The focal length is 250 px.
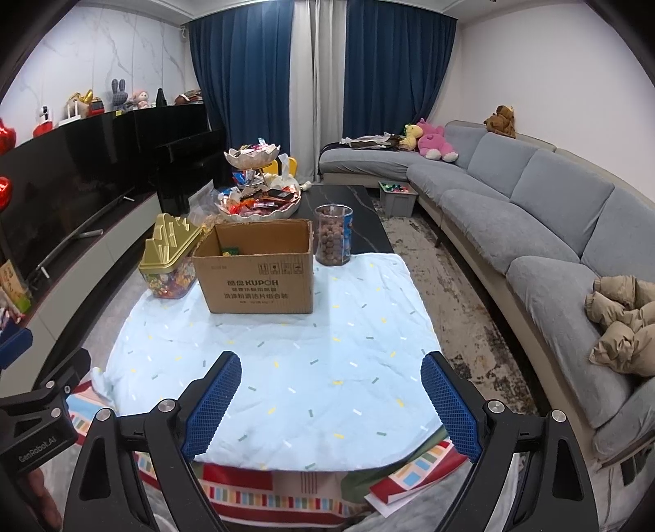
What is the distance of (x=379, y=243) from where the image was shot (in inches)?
30.74

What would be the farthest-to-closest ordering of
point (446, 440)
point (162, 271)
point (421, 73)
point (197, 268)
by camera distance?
point (421, 73) > point (162, 271) > point (197, 268) > point (446, 440)

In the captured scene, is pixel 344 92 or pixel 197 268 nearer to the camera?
pixel 197 268

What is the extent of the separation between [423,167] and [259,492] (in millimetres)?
2085

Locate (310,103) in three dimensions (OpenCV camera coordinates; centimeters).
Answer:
(-22.0, -188.0, 218.0)

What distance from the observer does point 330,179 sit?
6.712 ft

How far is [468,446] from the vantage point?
0.209ft

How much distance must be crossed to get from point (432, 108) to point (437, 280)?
7.563ft

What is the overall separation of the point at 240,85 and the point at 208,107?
48.7cm

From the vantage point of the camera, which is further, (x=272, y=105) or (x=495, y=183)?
(x=272, y=105)

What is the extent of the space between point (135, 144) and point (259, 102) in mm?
1397

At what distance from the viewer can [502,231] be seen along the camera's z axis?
87.3cm

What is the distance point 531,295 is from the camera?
66.9 cm

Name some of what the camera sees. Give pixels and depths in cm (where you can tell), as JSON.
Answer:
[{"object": "pale blue cloth", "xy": [287, 368], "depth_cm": 42.2}, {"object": "beige jacket", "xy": [622, 323]}, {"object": "grey toy bin", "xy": [397, 199], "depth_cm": 182.8}, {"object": "open cardboard box", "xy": [256, 268], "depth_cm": 45.0}, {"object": "grey sofa", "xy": [532, 213], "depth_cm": 114.2}, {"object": "gold lid", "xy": [170, 258], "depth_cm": 51.4}]

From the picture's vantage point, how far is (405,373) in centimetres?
41.0

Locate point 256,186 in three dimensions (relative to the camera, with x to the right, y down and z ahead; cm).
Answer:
(-35.3, -45.0, 109.6)

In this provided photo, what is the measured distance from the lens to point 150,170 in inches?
56.78

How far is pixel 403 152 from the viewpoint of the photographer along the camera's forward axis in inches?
84.69
